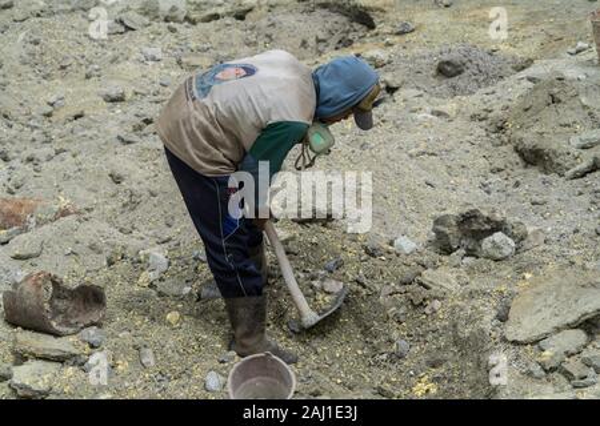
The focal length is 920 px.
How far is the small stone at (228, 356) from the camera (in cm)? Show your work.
Endpoints: (217, 359), (237, 357)
Actual size ≈ 8.7 cm
Size in pixels = √((237 − 217)² + (359 − 357)²) = 20 px
Distance = focal length × actual size / size in pixels = 920 × 8.7 / 20 = 400.2 cm
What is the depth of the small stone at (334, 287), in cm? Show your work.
Endpoints: (321, 284), (343, 287)
Actual size ≈ 10.5 cm
Size in pixels = √((343 − 321)² + (287 − 284)²) = 22 px
Distance = focal length × actual size / size in pixels = 920 × 10.5 / 22 = 439.1 cm
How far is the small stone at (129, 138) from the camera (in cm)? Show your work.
Endpoints: (117, 138), (139, 138)
Actual size ≈ 14.8 cm
Size in pixels = 139 − 117 = 22 px
Distance = focal length × actual size / size in pixels = 920 × 14.8 / 22 = 618.9 cm
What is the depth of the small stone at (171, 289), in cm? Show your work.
Endpoints: (155, 288), (191, 288)
Actual size ≈ 17.7 cm
Size in pixels = 191 − 155 = 36 px
Distance = focal length × actual size / size in pixels = 920 × 17.7 / 36 = 452.3 cm
